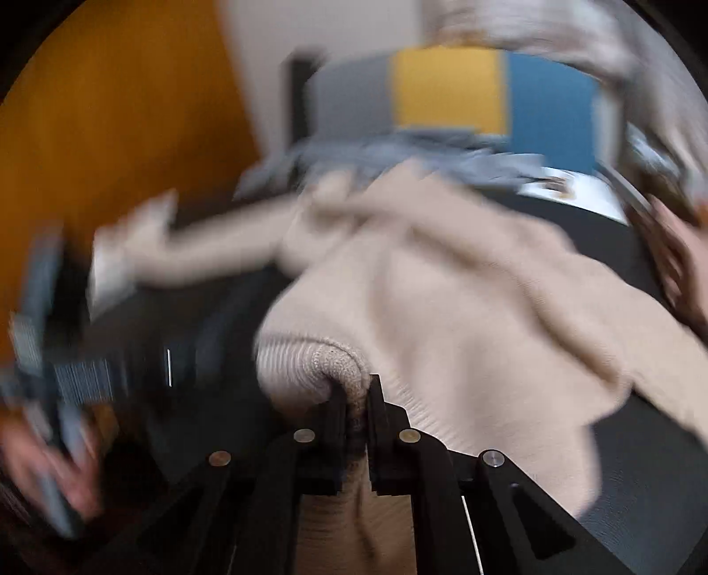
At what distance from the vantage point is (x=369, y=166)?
747 millimetres

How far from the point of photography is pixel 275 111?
1.16 m

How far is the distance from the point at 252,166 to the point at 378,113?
2.868ft

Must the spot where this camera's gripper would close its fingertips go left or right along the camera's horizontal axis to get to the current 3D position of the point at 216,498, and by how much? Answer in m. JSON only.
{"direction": "left", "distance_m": 0.033}

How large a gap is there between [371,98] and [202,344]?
1.01 m

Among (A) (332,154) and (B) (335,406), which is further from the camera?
(A) (332,154)

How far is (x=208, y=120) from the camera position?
973 millimetres

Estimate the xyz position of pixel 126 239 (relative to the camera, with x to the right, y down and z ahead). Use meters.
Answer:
(-0.506, -0.158, 0.438)

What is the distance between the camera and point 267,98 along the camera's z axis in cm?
111.1

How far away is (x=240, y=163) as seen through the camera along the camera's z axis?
1.27m

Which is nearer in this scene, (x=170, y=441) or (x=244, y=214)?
(x=170, y=441)

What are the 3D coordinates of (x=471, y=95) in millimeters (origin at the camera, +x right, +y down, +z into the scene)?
(398, -717, 636)

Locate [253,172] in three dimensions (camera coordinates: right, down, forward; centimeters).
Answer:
(-34.7, -48.0, 82.3)

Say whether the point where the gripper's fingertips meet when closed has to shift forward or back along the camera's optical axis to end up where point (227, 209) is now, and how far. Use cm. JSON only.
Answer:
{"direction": "forward", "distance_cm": 41.2}

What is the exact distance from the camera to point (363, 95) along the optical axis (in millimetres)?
790

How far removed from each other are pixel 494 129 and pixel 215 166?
4.149ft

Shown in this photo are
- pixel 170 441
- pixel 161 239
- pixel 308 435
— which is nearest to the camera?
pixel 308 435

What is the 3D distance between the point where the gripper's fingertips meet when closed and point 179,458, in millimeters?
172

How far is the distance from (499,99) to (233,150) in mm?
1288

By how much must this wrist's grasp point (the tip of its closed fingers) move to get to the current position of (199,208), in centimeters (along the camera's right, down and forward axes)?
(-41.7, -31.0, 48.8)

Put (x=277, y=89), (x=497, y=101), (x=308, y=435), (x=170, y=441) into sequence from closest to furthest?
(x=308, y=435), (x=170, y=441), (x=497, y=101), (x=277, y=89)

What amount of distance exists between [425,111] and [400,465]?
1.02 meters

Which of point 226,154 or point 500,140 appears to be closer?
point 500,140

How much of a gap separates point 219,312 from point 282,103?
55.12 inches

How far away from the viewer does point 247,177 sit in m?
0.80

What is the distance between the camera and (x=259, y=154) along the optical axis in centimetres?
137.0

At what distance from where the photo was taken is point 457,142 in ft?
2.23
